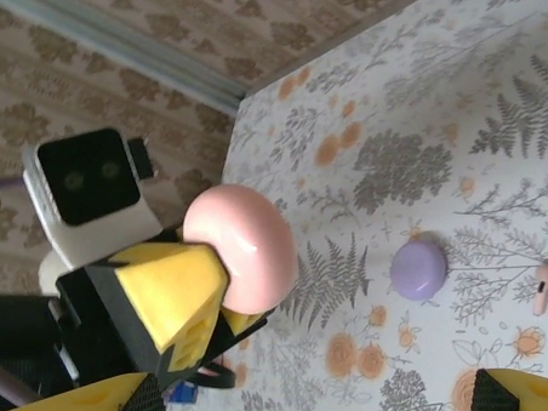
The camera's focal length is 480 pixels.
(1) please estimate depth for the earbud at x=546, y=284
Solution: Roughly 11.2 in.
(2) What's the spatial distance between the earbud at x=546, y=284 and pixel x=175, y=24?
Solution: Around 25.3 in, point to point.
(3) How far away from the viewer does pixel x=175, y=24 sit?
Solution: It's roughly 29.0 in from the lens.
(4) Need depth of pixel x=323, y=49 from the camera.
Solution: It's roughly 26.5 in from the lens.
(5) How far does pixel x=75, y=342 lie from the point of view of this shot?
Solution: About 8.1 in from the camera.
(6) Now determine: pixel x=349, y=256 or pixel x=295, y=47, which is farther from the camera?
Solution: Pixel x=295, y=47 is farther.
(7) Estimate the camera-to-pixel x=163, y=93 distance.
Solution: 32.6 in, roughly.
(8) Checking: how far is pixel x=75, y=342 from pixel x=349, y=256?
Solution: 12.1 in
